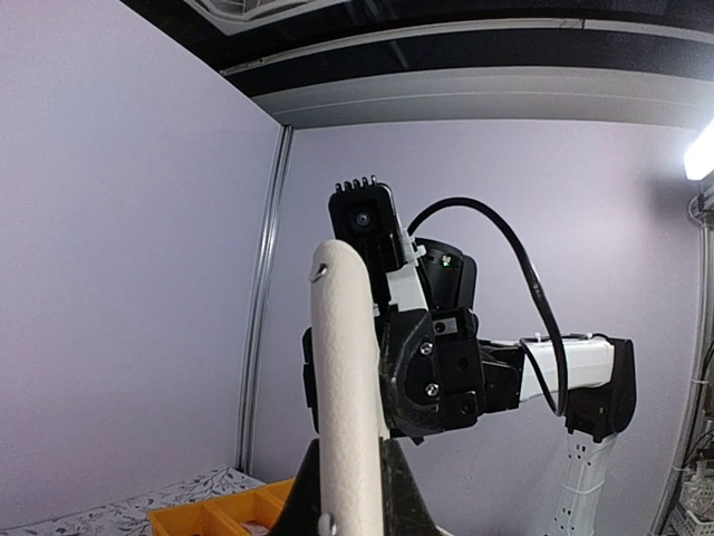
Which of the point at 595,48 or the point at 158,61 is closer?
the point at 158,61

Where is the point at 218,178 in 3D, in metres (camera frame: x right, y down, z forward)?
(-0.309, -0.192, 0.816)

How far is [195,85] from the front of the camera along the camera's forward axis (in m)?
0.711

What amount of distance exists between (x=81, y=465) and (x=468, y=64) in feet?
8.429

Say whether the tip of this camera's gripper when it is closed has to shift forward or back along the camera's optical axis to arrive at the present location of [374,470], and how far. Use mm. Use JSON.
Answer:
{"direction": "back", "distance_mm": 28}

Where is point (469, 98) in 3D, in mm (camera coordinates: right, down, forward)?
(726, -1029, 2169)

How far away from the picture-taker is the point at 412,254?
0.215 m

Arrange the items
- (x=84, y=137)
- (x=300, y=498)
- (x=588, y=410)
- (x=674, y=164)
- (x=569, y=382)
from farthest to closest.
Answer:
(x=674, y=164)
(x=84, y=137)
(x=588, y=410)
(x=569, y=382)
(x=300, y=498)

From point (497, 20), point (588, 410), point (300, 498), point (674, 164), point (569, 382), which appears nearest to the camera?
point (300, 498)

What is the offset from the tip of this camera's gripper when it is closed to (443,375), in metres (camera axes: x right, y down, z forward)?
(0.048, 0.009, 0.102)

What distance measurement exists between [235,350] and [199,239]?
0.301 m

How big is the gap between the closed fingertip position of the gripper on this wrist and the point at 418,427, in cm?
7.0

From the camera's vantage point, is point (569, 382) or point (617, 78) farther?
point (617, 78)

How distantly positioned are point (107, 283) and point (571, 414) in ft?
2.494

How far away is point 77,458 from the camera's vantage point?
1.629 ft

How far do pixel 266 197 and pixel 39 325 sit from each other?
0.648 metres

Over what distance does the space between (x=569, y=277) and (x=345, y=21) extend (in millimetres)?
2073

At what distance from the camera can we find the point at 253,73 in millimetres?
2590

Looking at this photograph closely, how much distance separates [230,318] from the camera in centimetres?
88.5

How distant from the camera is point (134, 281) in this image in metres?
0.633

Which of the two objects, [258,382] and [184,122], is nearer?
[184,122]

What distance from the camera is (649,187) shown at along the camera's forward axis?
2.032 ft

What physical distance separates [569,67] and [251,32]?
6.775ft

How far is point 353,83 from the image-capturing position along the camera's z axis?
8.393 ft

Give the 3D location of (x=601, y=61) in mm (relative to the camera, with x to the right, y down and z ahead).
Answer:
(1443, -1166, 1673)

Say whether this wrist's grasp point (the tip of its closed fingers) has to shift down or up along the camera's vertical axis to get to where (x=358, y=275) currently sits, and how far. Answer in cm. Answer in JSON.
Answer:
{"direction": "up", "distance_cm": 4.9}

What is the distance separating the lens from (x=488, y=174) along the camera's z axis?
2.546ft
